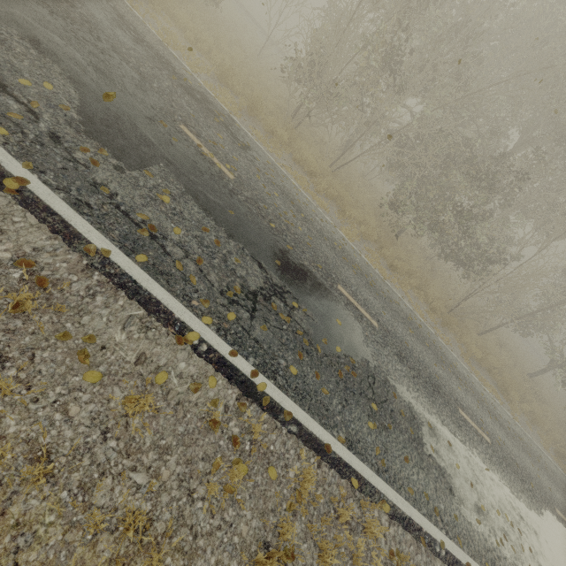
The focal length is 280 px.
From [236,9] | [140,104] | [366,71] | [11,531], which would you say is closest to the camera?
[11,531]

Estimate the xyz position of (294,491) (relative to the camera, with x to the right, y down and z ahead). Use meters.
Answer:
(0.13, 2.51, 3.41)

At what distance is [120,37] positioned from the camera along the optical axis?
21.1 feet

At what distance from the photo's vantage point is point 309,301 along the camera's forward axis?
18.4ft

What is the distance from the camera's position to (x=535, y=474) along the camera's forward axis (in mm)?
9266

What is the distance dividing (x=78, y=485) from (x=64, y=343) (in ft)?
3.94

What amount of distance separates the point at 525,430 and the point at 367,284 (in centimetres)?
1163

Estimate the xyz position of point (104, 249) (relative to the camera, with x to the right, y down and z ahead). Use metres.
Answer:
(-2.08, -0.39, 3.30)

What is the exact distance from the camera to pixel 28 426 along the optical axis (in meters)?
2.20

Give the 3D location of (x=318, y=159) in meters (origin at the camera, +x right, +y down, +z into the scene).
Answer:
(1.71, -5.89, 13.50)

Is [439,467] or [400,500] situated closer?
[400,500]

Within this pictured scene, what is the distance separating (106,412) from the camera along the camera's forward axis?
259 cm

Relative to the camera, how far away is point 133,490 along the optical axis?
241cm

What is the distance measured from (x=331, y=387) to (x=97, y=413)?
10.8 ft

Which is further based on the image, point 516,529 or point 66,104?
point 516,529

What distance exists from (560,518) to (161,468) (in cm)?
1231

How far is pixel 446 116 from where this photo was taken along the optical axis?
13.1m

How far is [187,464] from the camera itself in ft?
9.16

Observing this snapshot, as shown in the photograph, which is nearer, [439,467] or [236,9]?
[439,467]

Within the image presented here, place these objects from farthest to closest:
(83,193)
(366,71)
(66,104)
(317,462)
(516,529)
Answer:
(366,71)
(516,529)
(66,104)
(317,462)
(83,193)

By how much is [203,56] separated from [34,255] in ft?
39.6

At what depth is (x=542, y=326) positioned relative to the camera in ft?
64.5

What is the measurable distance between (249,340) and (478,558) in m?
5.56
